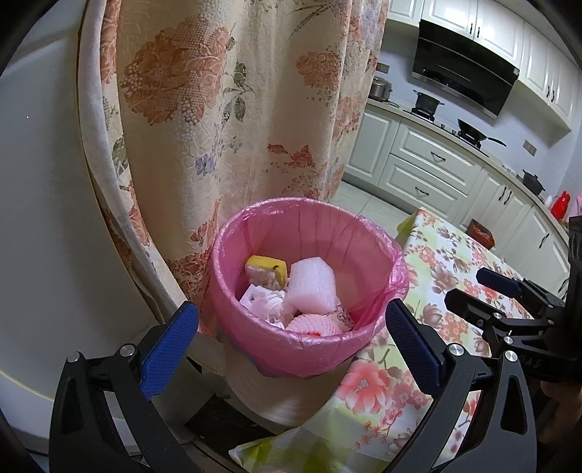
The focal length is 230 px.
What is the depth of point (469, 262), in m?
0.429
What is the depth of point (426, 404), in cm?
19.9
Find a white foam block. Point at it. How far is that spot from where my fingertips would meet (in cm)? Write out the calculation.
Where the fingertips would meet: pixel (291, 299), depth ≈ 13.1 cm
White foam block: pixel (312, 278), depth ≈ 32.4 cm
Ahead = object depth − fingertip depth = 32.4 − 13.1 = 19.3 cm
Right of the fingertips ≈ 2.9 cm
Down from the fingertips ≈ 2.0 cm
Distance = √(ahead² + right² + down²) = √(19.3² + 2.9² + 2.0²) = 19.6 cm
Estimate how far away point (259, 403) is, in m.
0.291
